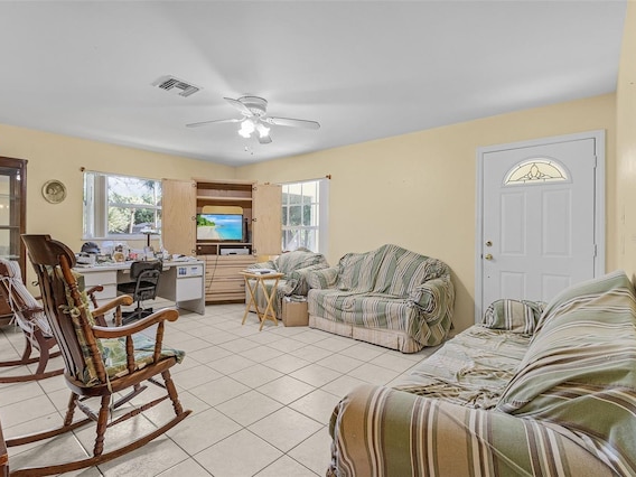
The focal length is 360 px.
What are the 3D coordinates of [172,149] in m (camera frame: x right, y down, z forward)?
(-2.21, -1.35, 5.46)

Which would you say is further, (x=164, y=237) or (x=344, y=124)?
(x=164, y=237)

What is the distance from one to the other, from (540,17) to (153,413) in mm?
3465

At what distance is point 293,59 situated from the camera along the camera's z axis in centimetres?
265

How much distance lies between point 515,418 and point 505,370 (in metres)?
1.10

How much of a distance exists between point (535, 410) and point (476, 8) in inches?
83.2

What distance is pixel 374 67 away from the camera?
2787 millimetres

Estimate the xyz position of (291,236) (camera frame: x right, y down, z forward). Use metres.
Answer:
(-0.45, -0.03, 6.07)

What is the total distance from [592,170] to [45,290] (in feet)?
14.0

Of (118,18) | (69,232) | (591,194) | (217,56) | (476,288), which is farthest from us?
(69,232)

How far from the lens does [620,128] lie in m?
2.57

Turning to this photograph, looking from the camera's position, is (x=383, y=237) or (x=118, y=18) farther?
(x=383, y=237)

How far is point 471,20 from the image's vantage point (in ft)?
7.26

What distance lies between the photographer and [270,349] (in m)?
3.63

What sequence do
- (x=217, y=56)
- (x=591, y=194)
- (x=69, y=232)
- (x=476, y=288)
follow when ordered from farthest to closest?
1. (x=69, y=232)
2. (x=476, y=288)
3. (x=591, y=194)
4. (x=217, y=56)

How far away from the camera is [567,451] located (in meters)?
0.96

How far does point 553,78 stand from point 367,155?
2.32m

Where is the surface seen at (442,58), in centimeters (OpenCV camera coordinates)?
(91, -131, 264)

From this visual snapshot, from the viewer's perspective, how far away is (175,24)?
2.23m

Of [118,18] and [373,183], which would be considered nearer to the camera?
[118,18]

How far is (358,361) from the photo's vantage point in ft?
11.1

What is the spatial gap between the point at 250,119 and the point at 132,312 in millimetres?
2809

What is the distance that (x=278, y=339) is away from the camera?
3.98 meters
